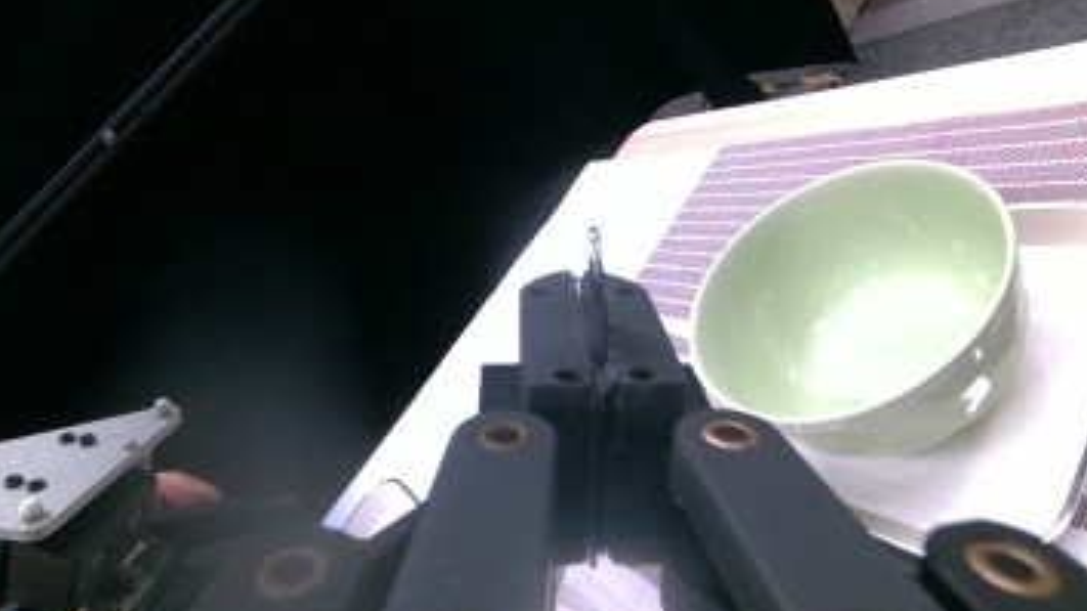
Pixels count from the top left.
Question: Is the bowl @ (864, 311) lost if only the right half of the frame is kept?
Answer: No

Question: If you covered the right half of this photo with your hand, would most of the small white rectangular tray @ (1002, 474) still be visible?
Answer: No

Question: A person stands in front of the camera, facing it. Which of their hands, left or right, is farther from the bowl @ (864, 311)?
Answer: Right

Question: With 12 o'clock as straight ahead, which is closer to the direction of the small white rectangular tray @ (1002, 474) for a viewer at the camera looking where it looks: 3 o'clock or 9 o'clock?
Answer: 3 o'clock

